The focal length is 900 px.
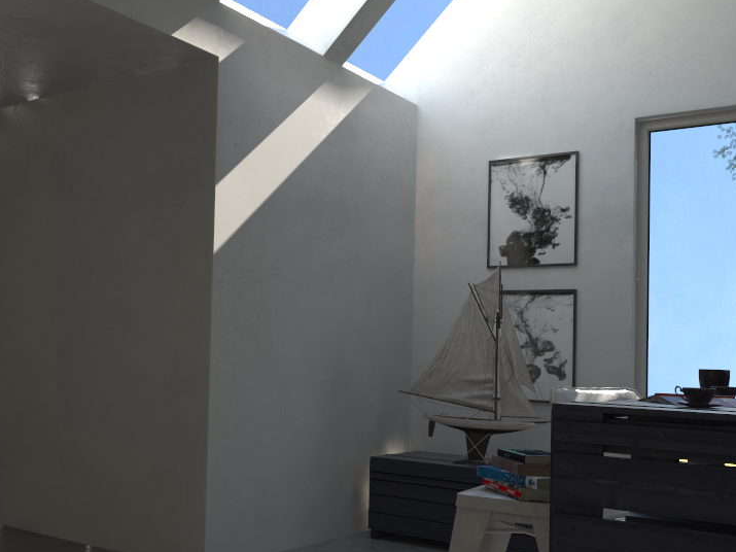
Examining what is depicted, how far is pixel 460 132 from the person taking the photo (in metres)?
5.18

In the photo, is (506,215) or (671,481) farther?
(506,215)

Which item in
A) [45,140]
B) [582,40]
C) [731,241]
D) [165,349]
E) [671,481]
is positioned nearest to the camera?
[671,481]

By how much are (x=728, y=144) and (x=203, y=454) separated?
2.88 m

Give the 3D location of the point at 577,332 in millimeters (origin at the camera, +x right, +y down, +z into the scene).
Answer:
(1038, 289, 4754)

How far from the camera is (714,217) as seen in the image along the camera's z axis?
4.59 m

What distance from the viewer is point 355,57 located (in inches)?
539

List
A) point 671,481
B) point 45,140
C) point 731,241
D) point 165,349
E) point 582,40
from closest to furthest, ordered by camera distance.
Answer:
point 671,481
point 165,349
point 45,140
point 731,241
point 582,40

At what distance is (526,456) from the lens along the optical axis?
272cm

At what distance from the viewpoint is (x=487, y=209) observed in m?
5.06

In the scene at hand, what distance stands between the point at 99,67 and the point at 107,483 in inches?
72.5

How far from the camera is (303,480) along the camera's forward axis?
4.20 metres

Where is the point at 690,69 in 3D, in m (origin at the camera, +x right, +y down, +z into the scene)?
(1.51, -0.97, 4.63)

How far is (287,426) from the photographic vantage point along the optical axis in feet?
13.5

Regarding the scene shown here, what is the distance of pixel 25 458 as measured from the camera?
4.16m

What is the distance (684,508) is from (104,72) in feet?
9.62

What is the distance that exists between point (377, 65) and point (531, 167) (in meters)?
9.24

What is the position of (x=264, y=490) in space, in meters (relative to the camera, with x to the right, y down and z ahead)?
(-0.47, 0.95, 3.93)

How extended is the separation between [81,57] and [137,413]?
154cm

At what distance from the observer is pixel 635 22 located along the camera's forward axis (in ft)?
15.7

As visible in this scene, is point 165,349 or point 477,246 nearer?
point 165,349

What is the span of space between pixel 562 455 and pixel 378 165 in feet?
9.16

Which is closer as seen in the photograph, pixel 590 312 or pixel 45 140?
pixel 45 140
